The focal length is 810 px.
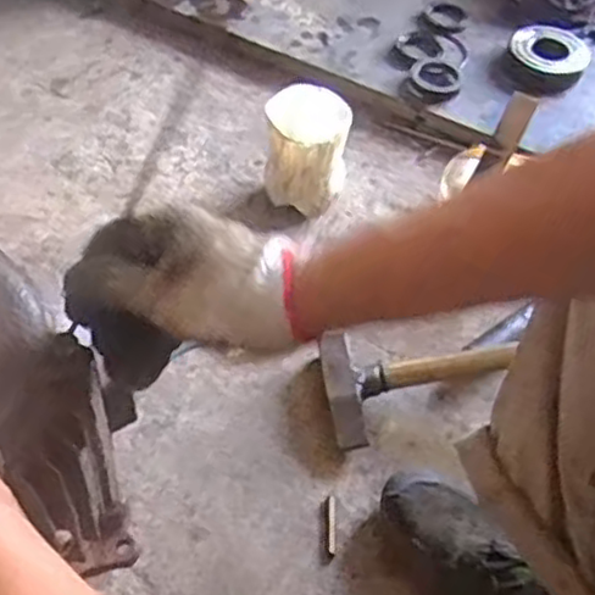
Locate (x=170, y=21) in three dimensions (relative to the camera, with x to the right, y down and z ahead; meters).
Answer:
(-0.183, -0.394, 1.161)

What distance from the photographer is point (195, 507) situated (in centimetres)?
73.9

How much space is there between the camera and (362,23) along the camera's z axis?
45.52 inches

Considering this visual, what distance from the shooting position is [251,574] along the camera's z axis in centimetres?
70.6

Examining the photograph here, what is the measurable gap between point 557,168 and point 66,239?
66.4 cm

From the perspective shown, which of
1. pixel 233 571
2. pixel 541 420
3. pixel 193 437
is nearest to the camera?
pixel 541 420

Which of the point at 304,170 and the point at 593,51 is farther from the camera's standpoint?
the point at 593,51

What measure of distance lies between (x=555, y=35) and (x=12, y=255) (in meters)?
0.766

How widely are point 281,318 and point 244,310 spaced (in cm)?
1.9

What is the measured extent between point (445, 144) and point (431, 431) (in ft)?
1.344

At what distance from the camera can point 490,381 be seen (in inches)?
33.00

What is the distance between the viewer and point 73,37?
1.140 m

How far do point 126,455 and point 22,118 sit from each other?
50.2 cm

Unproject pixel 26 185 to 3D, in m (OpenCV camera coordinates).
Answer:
(-0.325, -0.133, 0.961)

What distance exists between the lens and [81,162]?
0.999 meters

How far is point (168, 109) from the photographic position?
1.067 meters

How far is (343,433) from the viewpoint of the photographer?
770 mm

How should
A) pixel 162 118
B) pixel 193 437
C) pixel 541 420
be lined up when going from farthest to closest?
1. pixel 162 118
2. pixel 193 437
3. pixel 541 420

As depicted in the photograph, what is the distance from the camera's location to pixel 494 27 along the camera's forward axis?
114.6 cm

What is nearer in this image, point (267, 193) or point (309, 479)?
point (309, 479)

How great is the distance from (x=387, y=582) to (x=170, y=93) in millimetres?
688

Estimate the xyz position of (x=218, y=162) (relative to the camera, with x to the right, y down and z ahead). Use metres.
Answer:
(-0.099, -0.167, 1.010)

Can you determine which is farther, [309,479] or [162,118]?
[162,118]
